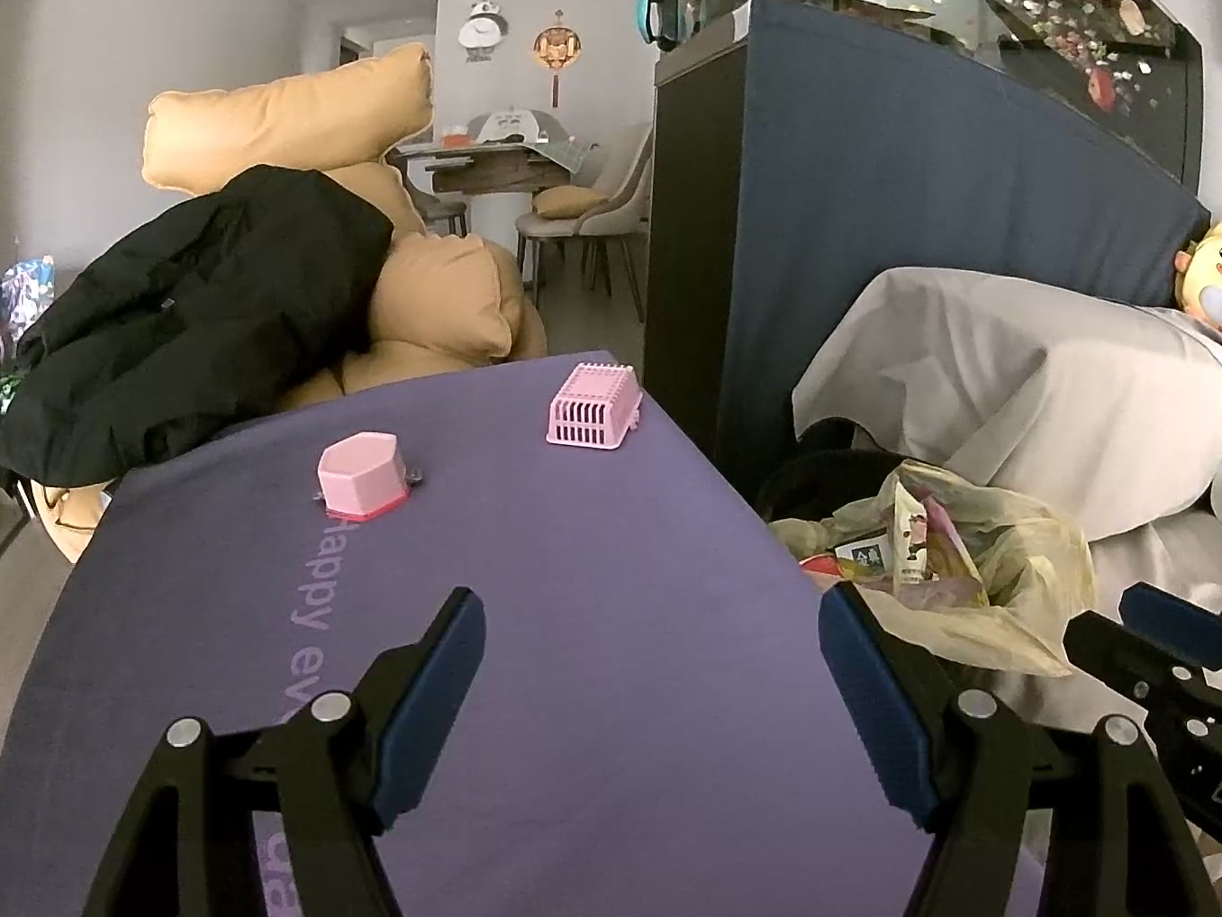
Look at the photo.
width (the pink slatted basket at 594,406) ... 7.0 centimeters.
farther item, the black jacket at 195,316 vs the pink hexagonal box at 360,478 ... The black jacket.
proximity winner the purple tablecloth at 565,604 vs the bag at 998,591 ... The purple tablecloth.
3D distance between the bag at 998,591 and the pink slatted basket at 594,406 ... 32.9 centimeters.
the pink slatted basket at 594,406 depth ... 39.7 centimeters.
